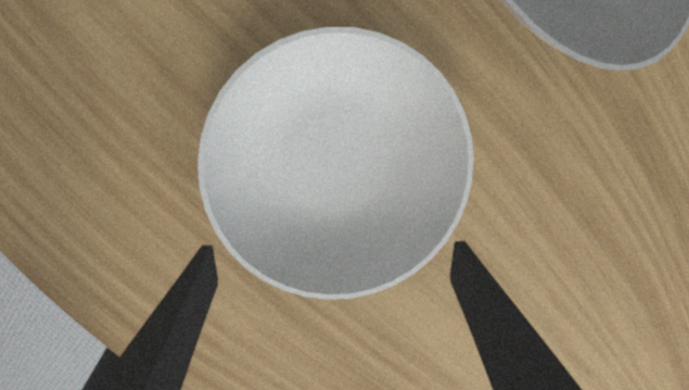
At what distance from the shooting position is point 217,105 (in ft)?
0.645

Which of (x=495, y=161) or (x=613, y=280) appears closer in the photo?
(x=495, y=161)

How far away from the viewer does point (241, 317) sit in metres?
0.261

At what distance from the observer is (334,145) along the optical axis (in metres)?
0.237

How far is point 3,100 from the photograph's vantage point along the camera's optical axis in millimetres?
206

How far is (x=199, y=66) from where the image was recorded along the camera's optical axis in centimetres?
22.0

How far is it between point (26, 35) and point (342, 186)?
0.214m

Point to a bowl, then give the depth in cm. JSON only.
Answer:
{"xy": [335, 163], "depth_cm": 24.0}

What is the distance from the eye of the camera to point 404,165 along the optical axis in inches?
9.61

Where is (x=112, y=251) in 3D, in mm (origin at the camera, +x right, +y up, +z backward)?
(-143, -35, -239)

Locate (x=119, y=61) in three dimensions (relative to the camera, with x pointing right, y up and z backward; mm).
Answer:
(-126, 75, -213)

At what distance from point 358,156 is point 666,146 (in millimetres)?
248

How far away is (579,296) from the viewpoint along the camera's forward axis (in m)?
0.294

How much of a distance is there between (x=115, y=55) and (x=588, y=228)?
329 mm

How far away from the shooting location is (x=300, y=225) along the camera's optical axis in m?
0.244

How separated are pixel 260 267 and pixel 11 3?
0.224m
